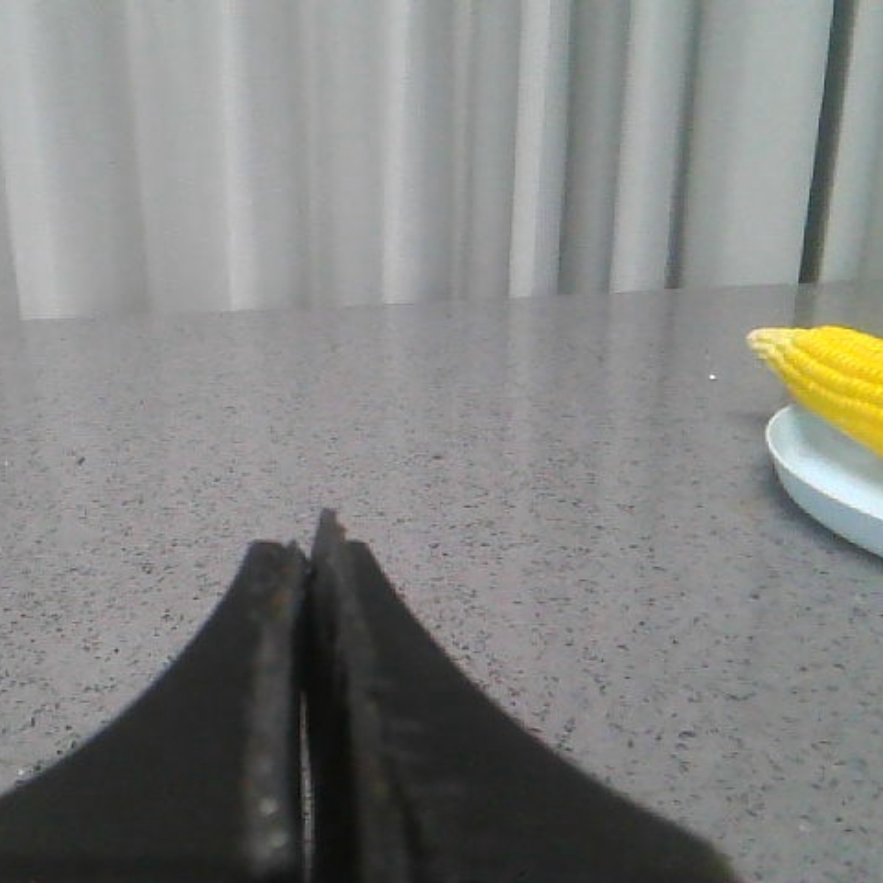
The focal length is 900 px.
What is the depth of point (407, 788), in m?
0.065
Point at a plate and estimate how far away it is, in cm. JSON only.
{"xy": [819, 451], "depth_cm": 41.2}
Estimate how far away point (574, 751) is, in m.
0.243
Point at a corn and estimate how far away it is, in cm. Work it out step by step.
Location: (836, 368)
Edge pixels: (815, 413), (867, 335)
Span in the image = √((867 − 815)² + (413 − 335)²) = 94 px
Physical span ≈ 3.9 cm
Depth = focal length × physical span ÷ span in the image = 900 × 3.9 ÷ 94 = 37.3 cm
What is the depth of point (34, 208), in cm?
71.7
